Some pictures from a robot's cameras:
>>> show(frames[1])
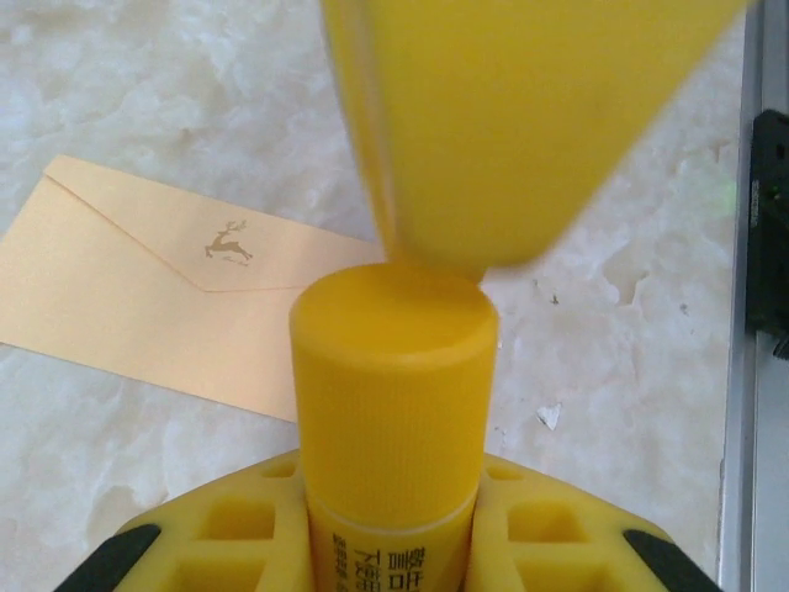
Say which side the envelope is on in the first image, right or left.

left

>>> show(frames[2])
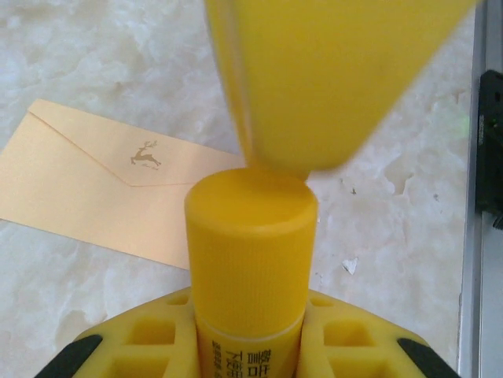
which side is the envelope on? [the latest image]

left

